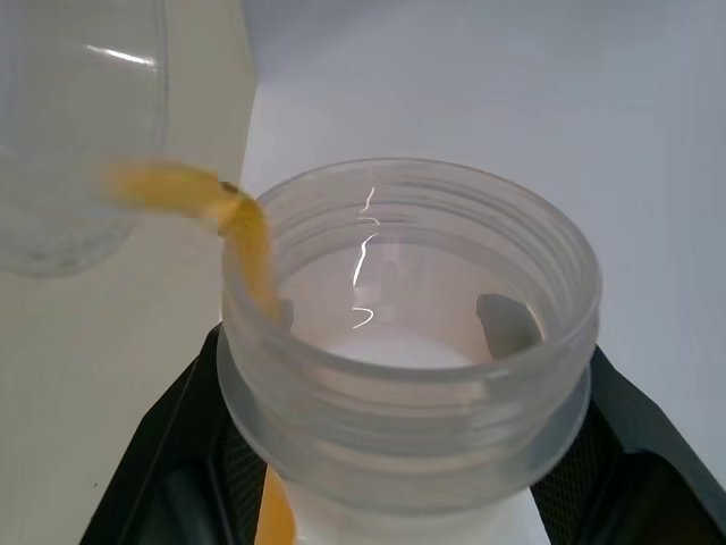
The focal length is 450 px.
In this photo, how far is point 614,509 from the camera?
62 mm

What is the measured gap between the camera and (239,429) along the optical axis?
6.6 centimetres

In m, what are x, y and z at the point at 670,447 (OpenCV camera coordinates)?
(0.043, 0.024, 0.061)

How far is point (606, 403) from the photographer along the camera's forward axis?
0.07 m

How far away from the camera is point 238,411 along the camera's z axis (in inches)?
2.63

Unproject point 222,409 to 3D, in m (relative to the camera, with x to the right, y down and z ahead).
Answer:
(-0.019, 0.020, 0.064)

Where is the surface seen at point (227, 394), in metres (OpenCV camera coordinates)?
(-0.020, 0.019, 0.068)

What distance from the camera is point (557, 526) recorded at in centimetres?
7.2

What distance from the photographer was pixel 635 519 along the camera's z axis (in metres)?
0.06

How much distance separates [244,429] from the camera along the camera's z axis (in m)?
0.07

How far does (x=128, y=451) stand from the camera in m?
0.06

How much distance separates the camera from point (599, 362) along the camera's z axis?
0.07 meters
